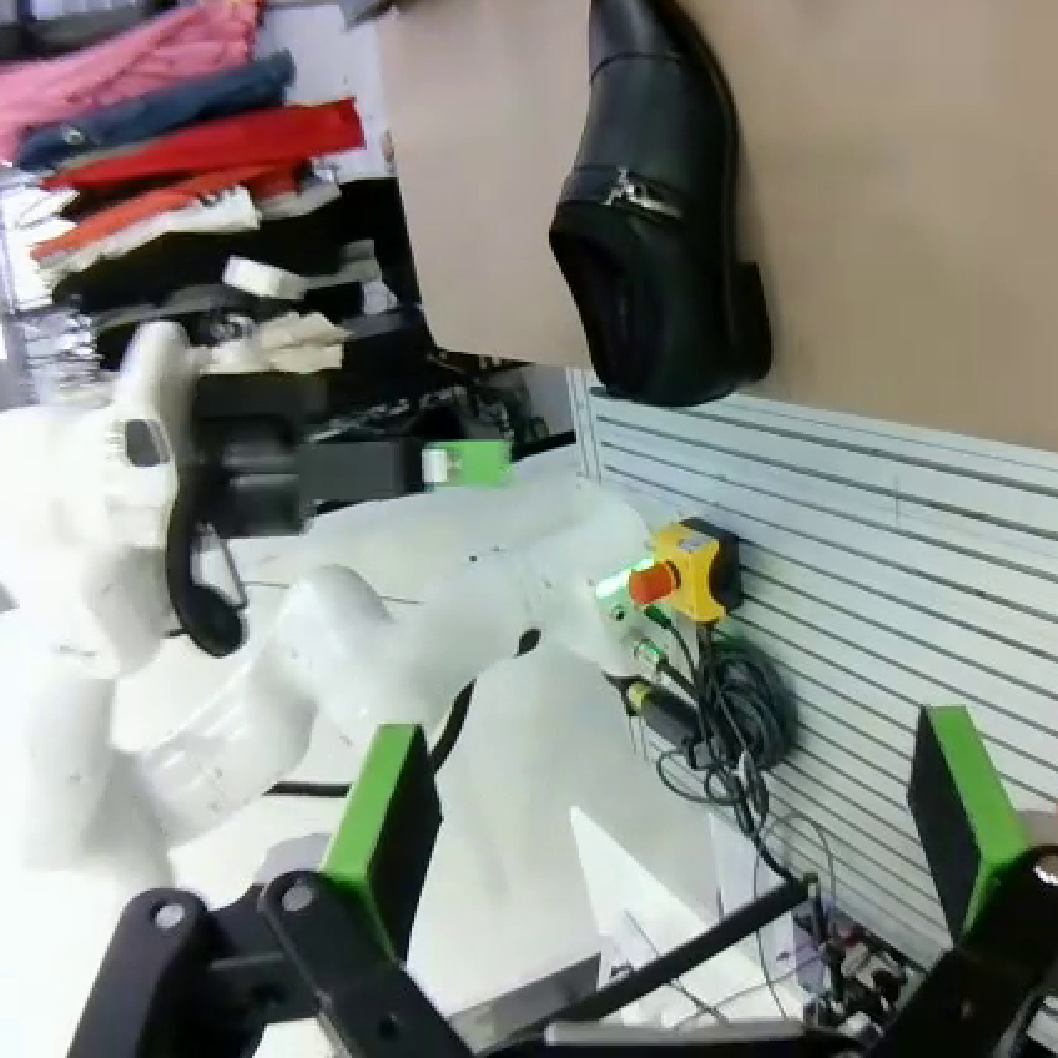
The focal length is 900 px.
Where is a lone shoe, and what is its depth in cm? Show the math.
Pixel: (660, 188)
Opposite edges: (558, 202), (738, 173)
Apparent size = √((738 − 558)² + (202 − 173)²) = 182 px
Real size ≈ 10.5 cm
Depth = focal length × real size ÷ apparent size = 900 × 10.5 ÷ 182 = 51.9 cm
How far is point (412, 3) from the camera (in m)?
0.831
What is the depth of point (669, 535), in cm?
90.2
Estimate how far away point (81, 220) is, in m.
1.671
